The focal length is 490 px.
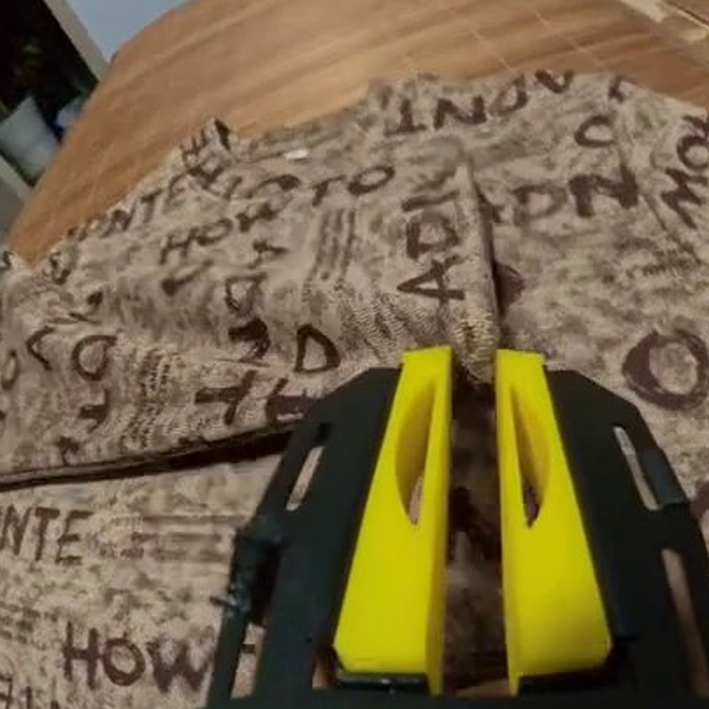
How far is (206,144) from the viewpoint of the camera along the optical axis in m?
0.412

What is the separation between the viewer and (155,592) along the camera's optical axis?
226 millimetres

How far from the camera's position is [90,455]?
29.0 centimetres

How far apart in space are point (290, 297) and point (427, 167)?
12.1cm

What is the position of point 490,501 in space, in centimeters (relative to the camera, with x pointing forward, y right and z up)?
(17.9, 5.0, -5.6)

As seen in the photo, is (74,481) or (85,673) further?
(74,481)

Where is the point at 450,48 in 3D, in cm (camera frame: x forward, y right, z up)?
(40.0, 7.2, 28.0)

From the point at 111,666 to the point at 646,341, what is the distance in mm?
304

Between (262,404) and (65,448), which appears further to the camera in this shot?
(65,448)

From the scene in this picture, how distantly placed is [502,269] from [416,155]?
4.99 inches

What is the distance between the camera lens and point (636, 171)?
221 mm

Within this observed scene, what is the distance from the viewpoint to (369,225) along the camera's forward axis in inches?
11.51

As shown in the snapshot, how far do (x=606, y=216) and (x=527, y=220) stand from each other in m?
0.042

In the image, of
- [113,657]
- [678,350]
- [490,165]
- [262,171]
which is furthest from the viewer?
[262,171]

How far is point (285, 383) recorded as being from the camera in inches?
9.98

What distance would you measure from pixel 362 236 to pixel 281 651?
0.826 ft

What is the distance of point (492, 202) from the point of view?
261 mm

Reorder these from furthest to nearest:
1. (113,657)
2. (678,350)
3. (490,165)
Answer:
(490,165) → (113,657) → (678,350)

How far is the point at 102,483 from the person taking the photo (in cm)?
28.1

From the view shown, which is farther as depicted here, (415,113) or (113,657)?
(415,113)

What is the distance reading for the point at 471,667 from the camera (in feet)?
0.497

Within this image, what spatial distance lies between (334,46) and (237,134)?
0.547 feet

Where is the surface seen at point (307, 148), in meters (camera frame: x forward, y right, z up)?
(0.374, -0.042, 0.159)
